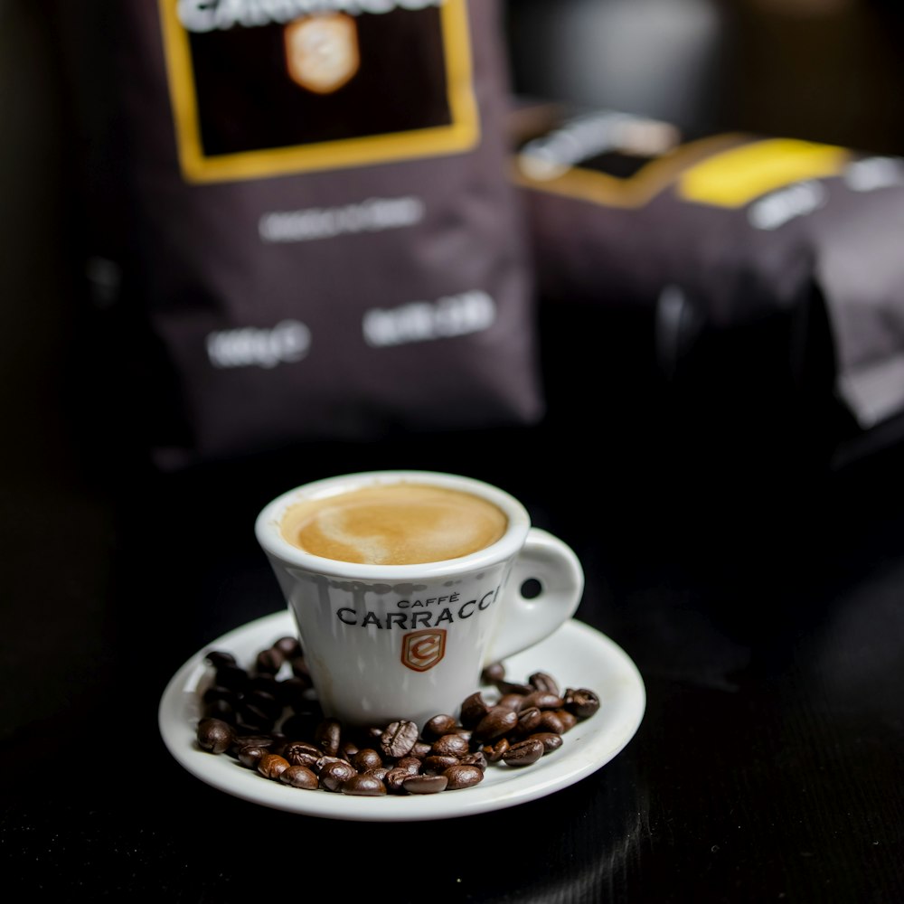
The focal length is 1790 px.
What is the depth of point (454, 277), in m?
0.660
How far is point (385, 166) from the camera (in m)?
0.640
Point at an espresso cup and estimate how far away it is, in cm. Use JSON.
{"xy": [412, 588], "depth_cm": 43.0}
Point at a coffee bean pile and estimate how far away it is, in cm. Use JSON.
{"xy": [378, 754], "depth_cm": 44.2}
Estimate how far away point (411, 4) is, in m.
0.623
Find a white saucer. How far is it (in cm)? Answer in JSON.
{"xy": [498, 785], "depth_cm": 41.6}
